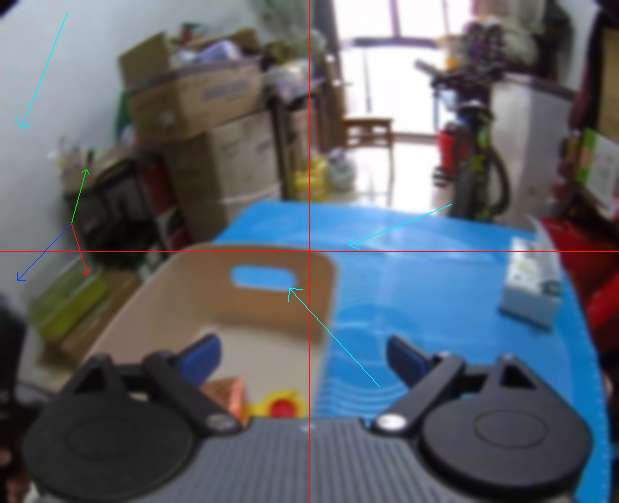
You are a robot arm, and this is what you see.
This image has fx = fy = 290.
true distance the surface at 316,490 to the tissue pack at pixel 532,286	392 millimeters
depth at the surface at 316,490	39 millimeters
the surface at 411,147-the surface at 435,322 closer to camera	the surface at 435,322
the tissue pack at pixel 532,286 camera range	299 millimeters
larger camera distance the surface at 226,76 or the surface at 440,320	the surface at 226,76
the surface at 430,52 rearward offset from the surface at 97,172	1344 millimeters
